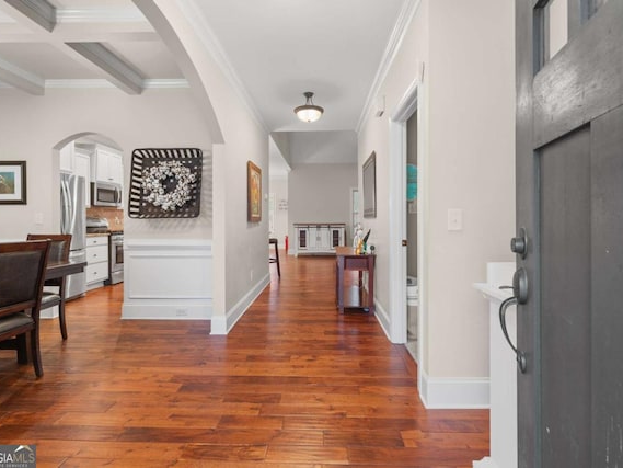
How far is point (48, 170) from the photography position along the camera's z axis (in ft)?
12.7

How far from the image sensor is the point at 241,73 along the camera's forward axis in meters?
3.50

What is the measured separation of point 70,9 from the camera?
253 cm

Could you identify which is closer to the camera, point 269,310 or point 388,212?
point 388,212

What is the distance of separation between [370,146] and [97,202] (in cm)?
438

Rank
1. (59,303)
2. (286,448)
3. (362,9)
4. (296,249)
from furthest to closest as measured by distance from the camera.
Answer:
(296,249) > (59,303) > (362,9) > (286,448)

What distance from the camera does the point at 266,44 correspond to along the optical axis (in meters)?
2.92

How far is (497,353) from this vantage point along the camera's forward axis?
1300 mm

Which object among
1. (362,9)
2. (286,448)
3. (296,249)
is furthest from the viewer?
(296,249)

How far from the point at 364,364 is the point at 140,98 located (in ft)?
11.7

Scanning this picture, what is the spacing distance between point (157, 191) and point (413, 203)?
3173 mm

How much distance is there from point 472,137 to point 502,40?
568 millimetres

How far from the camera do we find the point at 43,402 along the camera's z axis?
2068mm

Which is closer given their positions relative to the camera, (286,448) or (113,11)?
(286,448)

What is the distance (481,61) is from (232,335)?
2.89 m

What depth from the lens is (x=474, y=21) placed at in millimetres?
1920

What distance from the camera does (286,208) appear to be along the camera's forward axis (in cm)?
1321

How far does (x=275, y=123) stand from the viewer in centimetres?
516

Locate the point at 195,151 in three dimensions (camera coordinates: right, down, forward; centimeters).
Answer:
(-126, -89, 374)

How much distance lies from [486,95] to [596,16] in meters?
1.54

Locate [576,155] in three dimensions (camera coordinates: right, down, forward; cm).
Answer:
(51, -15, 66)

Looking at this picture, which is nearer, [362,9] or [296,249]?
[362,9]

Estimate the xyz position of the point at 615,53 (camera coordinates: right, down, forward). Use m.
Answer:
(0.47, -0.28, 0.52)
